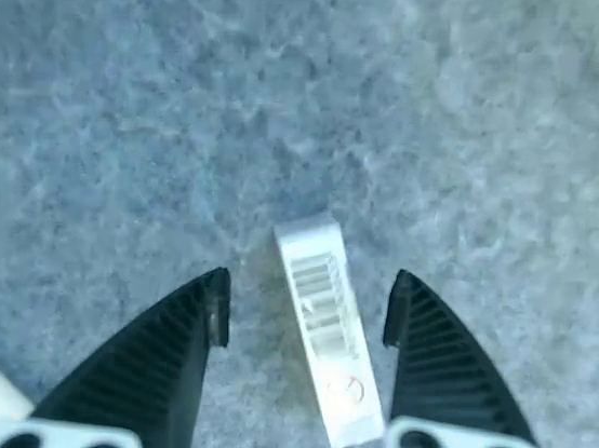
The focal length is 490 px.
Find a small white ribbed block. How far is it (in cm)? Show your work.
Location: (323, 330)
Edges: (301, 338), (361, 325)
Apparent span = sqrt((361 - 301)**2 + (338 - 325)**2) = 61 px
Physical span ~ 1.6 cm
Distance = focal length * physical span / apparent span = 490 * 1.6 / 61 = 12.9 cm
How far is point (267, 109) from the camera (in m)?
0.13
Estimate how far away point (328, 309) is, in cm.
12.2
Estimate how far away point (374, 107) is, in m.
0.13
